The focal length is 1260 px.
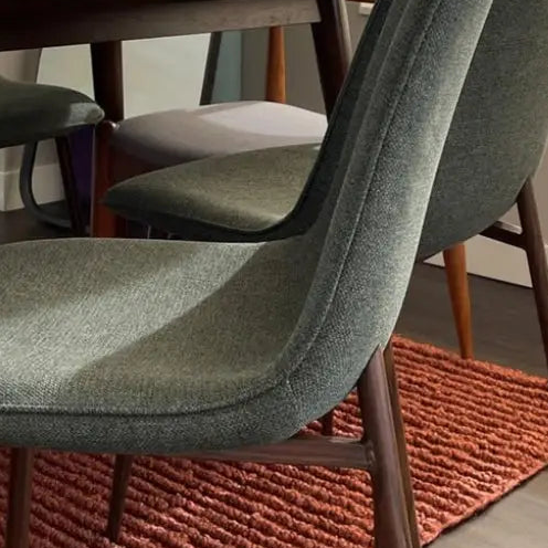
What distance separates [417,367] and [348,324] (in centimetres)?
145

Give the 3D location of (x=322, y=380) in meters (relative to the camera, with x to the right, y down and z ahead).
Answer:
(0.03, 0.07, 0.89)

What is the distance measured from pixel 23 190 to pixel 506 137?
216cm

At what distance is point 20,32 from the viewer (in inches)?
51.1

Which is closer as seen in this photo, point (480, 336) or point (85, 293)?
point (85, 293)

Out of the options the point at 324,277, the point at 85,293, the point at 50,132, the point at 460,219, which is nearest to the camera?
the point at 324,277

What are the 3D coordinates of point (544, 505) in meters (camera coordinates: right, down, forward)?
(0.40, 0.34, 1.85)

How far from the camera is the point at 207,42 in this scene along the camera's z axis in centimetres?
319

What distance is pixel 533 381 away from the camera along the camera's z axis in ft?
7.41

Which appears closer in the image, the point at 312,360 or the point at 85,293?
the point at 312,360

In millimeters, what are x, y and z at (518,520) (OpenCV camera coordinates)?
(351, 354, 1807)

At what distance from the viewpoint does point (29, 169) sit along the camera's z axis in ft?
10.9

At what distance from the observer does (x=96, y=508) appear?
5.95 feet

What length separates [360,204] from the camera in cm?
85

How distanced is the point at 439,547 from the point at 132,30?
32.1 inches

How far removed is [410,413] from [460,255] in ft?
1.05

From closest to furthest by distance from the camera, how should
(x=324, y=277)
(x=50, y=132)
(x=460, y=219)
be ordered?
(x=324, y=277)
(x=460, y=219)
(x=50, y=132)

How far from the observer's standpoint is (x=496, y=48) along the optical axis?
1.27m

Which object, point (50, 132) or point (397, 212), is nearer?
point (397, 212)

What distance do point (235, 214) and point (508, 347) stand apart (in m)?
1.10

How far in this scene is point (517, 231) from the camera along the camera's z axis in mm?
1634

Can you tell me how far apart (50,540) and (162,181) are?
51 centimetres

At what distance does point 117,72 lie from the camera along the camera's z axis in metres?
2.10
